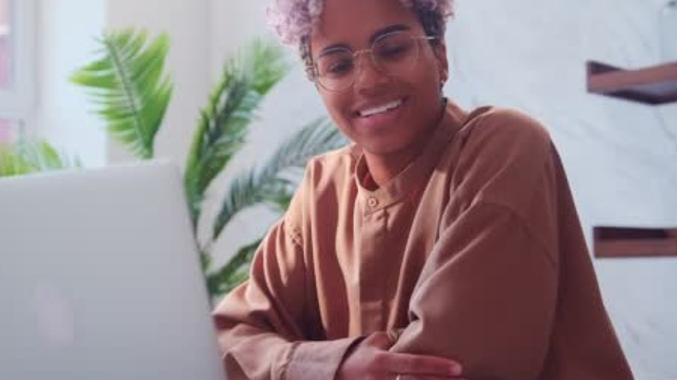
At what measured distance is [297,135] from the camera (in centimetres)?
286

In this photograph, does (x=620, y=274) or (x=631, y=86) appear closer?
(x=631, y=86)

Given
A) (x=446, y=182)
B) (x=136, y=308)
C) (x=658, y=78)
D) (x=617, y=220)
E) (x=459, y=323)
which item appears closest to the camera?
(x=136, y=308)

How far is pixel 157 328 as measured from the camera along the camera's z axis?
2.36ft

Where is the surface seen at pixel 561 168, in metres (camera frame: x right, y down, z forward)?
(0.32, -0.03, 1.34)

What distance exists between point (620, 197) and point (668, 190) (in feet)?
0.45

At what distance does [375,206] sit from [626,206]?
117 cm

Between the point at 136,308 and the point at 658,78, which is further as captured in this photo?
the point at 658,78

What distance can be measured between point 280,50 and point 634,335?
1395 mm

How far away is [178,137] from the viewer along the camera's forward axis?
350cm

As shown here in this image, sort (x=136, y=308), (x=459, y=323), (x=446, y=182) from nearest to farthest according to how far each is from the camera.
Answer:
(x=136, y=308) < (x=459, y=323) < (x=446, y=182)

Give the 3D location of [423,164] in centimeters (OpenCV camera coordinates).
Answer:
(13, -4, 140)

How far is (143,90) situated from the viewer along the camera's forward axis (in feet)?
9.32

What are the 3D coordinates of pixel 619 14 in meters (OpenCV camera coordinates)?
(0.73, -0.46, 2.39)

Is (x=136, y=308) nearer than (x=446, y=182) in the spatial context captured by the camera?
Yes

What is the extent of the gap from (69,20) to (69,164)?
0.60 meters

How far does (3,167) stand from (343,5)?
1684 millimetres

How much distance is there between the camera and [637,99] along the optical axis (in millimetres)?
2094

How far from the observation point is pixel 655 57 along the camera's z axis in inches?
90.9

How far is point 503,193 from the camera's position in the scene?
122 centimetres

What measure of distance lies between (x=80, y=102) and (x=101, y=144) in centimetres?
20

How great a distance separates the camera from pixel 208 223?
11.7ft

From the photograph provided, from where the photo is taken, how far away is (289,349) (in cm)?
122
